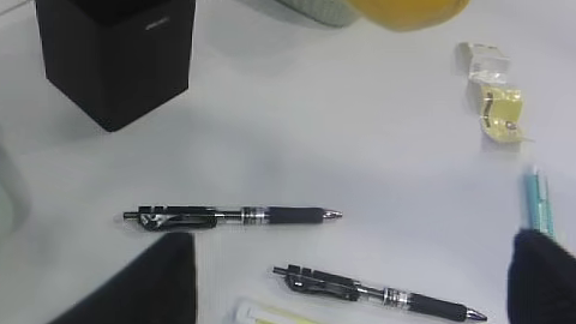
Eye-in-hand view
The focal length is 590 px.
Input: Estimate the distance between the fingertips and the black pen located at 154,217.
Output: 11.5 inches
